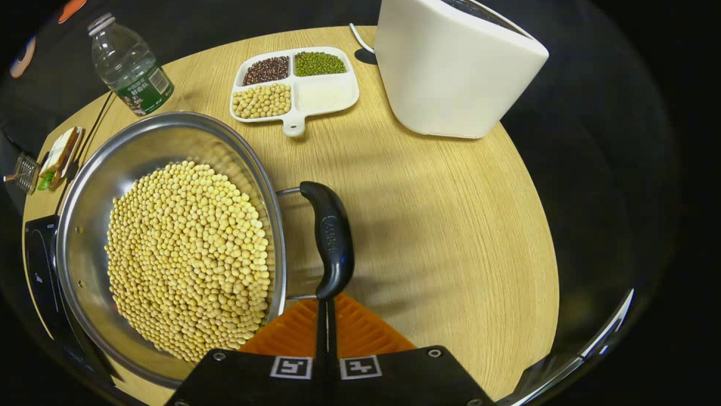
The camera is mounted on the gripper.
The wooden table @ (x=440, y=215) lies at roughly 21.9 centimeters from the camera.
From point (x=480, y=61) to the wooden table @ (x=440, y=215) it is 16.0 centimeters.
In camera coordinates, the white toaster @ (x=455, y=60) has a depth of 14.1 centimeters.
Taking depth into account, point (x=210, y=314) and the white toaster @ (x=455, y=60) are 31.5 centimeters apart.
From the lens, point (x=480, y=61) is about 13.5 centimeters away.
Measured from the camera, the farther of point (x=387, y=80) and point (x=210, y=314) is point (x=387, y=80).
